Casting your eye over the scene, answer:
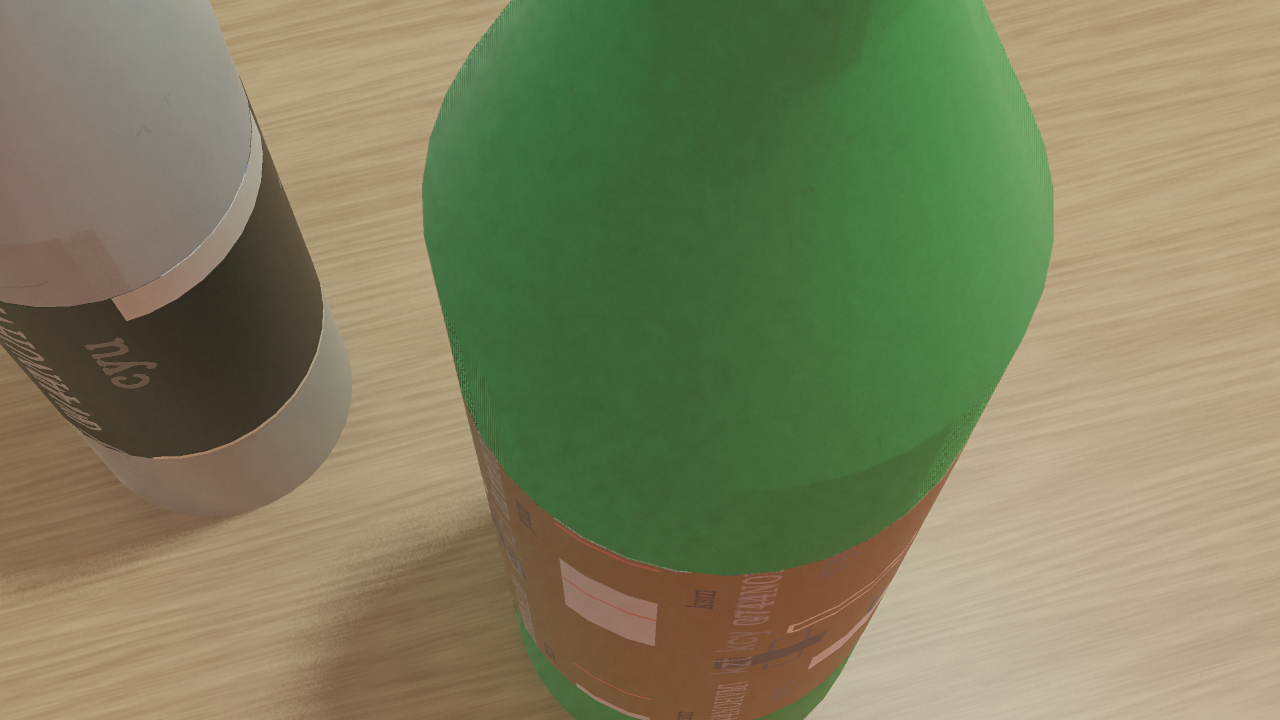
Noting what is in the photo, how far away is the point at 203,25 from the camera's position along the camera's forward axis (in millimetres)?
266

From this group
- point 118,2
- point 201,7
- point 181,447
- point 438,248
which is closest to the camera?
point 438,248

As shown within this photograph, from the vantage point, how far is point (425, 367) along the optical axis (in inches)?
15.68

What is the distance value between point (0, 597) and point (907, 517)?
0.23 m

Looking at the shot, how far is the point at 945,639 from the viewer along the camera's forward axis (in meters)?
0.38

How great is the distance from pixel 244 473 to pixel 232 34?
0.13m

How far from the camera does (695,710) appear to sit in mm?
312

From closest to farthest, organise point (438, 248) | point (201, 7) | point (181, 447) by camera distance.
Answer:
point (438, 248) → point (201, 7) → point (181, 447)

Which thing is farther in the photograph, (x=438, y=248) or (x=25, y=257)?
(x=25, y=257)

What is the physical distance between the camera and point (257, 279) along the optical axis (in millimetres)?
308

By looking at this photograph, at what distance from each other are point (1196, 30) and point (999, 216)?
0.913 feet

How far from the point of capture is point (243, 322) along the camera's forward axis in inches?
12.30

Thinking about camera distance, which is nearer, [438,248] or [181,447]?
[438,248]

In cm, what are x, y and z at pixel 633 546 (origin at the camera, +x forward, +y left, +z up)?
(22.1, 0.1, -2.4)

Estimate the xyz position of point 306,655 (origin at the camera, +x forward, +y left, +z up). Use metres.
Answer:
(0.373, 0.072, -0.064)

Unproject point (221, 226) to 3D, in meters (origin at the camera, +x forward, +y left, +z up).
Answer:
(0.285, 0.069, 0.022)

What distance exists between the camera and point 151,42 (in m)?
0.25

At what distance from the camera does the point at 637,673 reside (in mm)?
291

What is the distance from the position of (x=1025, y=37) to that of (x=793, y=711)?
18.8 cm

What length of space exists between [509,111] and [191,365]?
15.0 cm

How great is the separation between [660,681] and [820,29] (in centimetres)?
16.7

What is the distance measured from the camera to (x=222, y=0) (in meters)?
0.44
